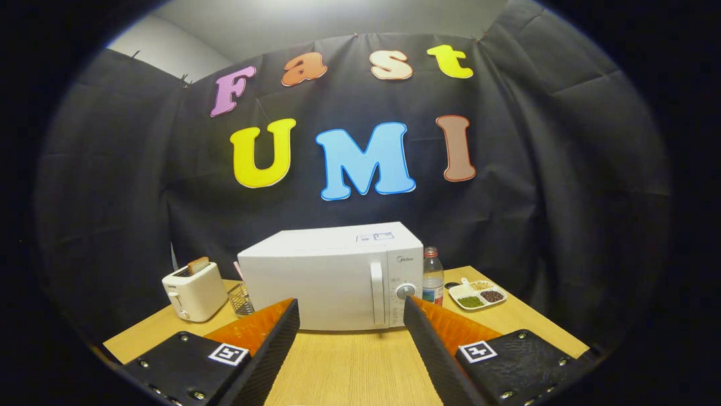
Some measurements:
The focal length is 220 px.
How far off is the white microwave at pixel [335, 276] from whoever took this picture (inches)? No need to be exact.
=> 16
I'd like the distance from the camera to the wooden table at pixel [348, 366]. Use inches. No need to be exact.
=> 12
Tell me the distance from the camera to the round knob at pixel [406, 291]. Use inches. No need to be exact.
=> 16
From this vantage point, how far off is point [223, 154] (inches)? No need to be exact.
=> 33
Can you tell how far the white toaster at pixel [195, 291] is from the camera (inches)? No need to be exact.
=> 17
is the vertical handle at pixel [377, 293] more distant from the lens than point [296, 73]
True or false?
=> False
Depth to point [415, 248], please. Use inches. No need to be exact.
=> 16
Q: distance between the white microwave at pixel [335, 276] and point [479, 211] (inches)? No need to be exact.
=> 25
